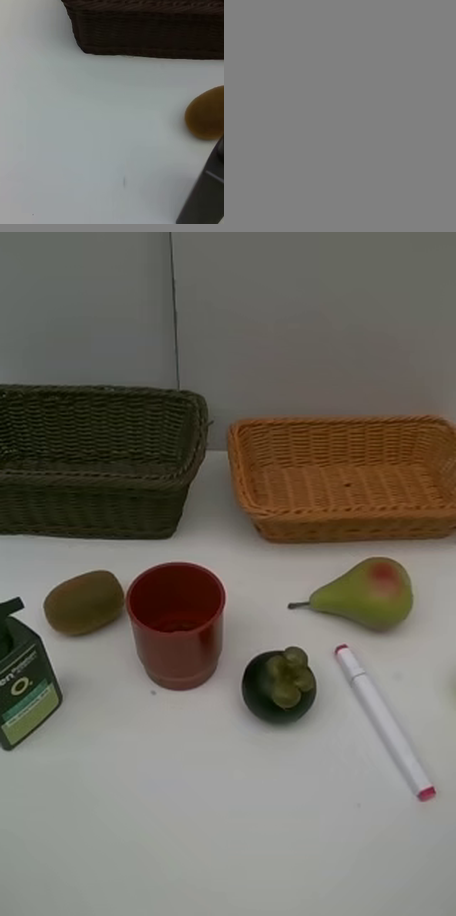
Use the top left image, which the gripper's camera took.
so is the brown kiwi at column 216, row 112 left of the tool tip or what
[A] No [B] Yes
A
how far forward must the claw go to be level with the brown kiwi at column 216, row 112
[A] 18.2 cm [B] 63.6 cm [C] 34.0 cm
C
